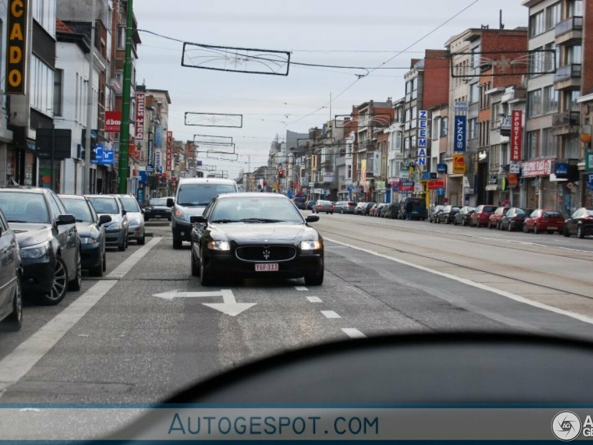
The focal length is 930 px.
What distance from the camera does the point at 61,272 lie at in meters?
12.0

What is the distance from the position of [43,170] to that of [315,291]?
34632mm

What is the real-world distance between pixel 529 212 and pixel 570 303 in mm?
42779

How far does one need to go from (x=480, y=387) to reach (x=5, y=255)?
8.14m

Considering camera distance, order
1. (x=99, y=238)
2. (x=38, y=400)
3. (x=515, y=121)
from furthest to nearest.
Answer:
(x=515, y=121) → (x=99, y=238) → (x=38, y=400)

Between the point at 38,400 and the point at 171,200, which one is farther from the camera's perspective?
the point at 171,200

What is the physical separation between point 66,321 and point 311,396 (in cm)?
903

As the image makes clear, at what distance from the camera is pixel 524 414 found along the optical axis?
143 centimetres

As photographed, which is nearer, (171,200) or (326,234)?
(171,200)

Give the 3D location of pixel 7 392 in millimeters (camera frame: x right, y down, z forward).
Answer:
(-1926, 1136, 6187)

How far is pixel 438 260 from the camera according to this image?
70.4 ft

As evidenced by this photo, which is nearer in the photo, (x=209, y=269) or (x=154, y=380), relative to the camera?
(x=154, y=380)

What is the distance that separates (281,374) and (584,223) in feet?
149

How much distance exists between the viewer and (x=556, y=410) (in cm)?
143

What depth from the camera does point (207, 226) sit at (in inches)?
577

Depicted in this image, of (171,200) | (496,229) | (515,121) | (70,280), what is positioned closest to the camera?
(70,280)

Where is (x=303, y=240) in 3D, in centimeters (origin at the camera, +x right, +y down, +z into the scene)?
(10, 27, 1388)

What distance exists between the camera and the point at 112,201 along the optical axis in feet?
82.5

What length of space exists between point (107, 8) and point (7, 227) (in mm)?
58318

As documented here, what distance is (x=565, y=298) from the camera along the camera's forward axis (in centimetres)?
1317

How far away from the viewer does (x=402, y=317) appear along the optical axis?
412 inches

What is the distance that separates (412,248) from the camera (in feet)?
87.6

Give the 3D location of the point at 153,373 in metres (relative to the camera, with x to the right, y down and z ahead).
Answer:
(-1.07, 1.12, 6.91)
